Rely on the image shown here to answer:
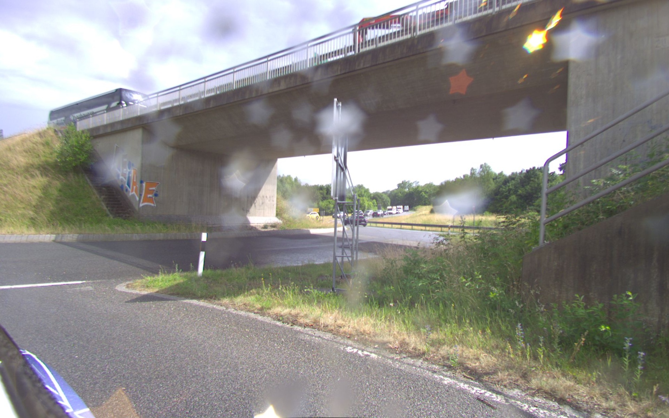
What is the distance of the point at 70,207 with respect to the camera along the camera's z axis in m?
18.4

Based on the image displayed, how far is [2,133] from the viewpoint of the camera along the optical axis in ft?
92.0

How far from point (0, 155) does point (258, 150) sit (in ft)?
51.4

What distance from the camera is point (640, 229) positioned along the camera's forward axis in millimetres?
4053

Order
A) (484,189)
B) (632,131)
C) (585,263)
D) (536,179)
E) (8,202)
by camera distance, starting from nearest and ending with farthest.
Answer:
(585,263), (632,131), (8,202), (536,179), (484,189)

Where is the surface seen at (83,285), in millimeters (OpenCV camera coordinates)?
(-5002, 1535, 7080)

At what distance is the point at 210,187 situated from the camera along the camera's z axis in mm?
24402

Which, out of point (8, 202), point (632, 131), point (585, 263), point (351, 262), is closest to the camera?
point (585, 263)

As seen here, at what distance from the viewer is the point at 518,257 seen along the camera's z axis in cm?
557

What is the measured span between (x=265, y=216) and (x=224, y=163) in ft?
18.3

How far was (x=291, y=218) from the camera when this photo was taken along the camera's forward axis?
30668mm

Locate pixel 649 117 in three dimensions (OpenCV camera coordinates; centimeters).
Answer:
(677, -187, 736)

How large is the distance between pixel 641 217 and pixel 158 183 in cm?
2241

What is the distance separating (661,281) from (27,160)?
1082 inches

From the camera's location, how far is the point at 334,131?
246 inches

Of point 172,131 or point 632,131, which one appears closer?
point 632,131

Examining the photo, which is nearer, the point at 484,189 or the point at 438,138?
the point at 438,138

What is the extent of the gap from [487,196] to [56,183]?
74212mm

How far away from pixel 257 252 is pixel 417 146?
1204cm

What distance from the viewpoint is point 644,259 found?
157 inches

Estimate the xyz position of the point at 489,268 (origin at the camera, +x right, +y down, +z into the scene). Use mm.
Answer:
(2796, 1023, 6076)

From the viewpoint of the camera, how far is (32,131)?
25752 mm
